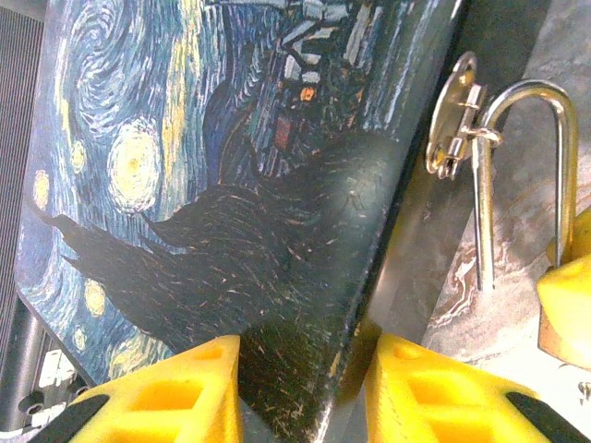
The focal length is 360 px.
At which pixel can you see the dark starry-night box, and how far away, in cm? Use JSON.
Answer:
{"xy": [232, 212], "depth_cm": 8.9}

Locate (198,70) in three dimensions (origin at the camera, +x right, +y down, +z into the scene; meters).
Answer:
(-0.027, -0.040, 0.095)

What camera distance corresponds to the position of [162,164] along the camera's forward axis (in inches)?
4.20

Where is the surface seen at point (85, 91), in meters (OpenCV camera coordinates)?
(-0.081, -0.049, 0.135)

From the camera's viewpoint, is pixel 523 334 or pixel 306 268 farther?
pixel 523 334

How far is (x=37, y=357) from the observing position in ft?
0.80

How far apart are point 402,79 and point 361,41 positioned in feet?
0.04

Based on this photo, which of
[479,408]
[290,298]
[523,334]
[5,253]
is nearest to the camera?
[479,408]

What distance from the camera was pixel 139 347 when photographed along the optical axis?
116 mm

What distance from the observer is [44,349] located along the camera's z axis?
0.807 feet

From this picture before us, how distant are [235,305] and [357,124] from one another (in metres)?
0.05

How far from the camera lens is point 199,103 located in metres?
0.10

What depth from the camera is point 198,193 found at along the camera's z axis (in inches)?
3.83

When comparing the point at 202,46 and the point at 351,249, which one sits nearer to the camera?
the point at 351,249

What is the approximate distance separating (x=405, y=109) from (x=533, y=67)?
94mm

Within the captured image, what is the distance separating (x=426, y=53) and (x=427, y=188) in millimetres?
24

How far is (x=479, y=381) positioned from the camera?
0.219 feet

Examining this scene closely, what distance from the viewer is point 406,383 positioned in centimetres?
6.7
